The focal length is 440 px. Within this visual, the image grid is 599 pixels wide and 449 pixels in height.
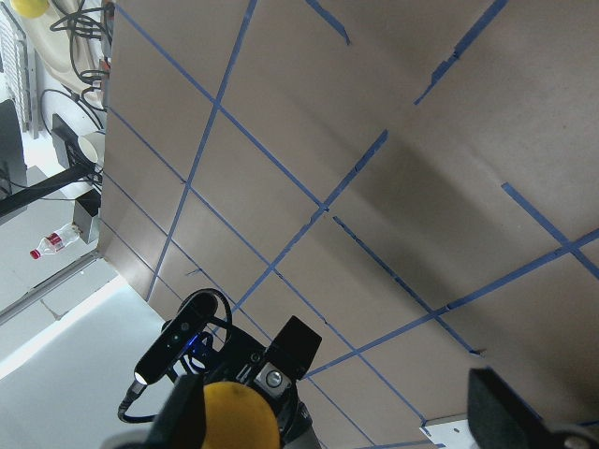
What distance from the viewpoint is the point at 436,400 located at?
803 millimetres

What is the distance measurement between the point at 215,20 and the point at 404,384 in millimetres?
710

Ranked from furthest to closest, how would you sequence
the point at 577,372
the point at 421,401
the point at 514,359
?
the point at 421,401 → the point at 514,359 → the point at 577,372

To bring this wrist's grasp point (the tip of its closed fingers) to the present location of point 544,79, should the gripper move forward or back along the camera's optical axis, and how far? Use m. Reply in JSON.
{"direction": "forward", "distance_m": 0.250}

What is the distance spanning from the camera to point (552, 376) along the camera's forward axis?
609 mm

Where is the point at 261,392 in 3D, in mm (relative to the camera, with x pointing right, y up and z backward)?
(-24, -103, -267)

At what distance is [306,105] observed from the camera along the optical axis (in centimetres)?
59.5

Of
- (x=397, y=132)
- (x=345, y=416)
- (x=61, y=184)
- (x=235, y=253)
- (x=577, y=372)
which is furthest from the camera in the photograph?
(x=61, y=184)

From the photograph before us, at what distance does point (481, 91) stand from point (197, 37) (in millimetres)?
415

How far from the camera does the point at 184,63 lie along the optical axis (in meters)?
0.689

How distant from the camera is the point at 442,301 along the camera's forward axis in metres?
0.653

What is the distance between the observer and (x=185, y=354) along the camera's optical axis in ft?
1.166

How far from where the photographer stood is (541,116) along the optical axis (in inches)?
16.95

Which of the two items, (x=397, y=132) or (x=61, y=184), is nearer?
(x=397, y=132)

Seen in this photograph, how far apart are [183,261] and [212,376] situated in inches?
31.71

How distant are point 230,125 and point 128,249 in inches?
28.58

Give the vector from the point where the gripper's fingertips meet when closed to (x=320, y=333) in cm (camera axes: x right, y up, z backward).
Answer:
(2.8, -17.0, -75.0)

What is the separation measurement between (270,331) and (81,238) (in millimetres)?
826

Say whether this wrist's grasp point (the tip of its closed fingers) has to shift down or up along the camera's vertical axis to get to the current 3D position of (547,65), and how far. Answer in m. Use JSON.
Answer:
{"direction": "up", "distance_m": 0.206}

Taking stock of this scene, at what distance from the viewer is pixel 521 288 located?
21.93 inches

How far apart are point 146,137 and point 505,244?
0.689 metres

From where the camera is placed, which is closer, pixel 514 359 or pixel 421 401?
pixel 514 359

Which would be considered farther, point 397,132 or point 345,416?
point 345,416

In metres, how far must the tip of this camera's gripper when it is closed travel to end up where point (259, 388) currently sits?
0.123

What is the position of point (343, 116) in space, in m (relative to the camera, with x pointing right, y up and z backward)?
(0.055, 0.141, -0.569)

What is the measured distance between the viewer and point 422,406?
84.0 cm

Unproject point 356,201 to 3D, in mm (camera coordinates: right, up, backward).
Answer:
(81, 34, -641)
